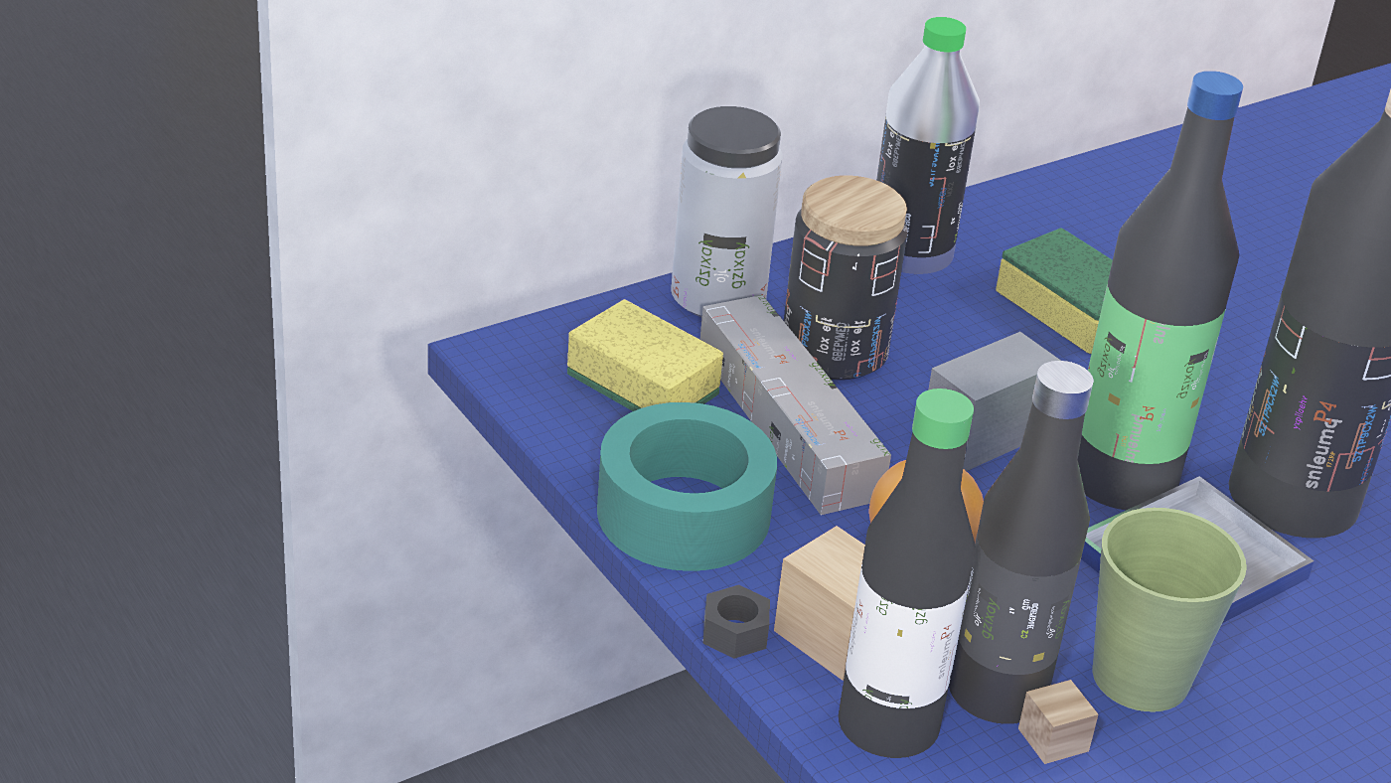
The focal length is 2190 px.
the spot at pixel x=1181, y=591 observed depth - 1.32 meters.
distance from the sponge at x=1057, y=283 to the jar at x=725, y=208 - 0.26 meters.
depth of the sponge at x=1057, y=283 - 1.61 meters.
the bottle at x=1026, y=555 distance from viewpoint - 1.21 meters.
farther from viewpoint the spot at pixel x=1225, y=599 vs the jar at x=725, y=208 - The jar at x=725, y=208.
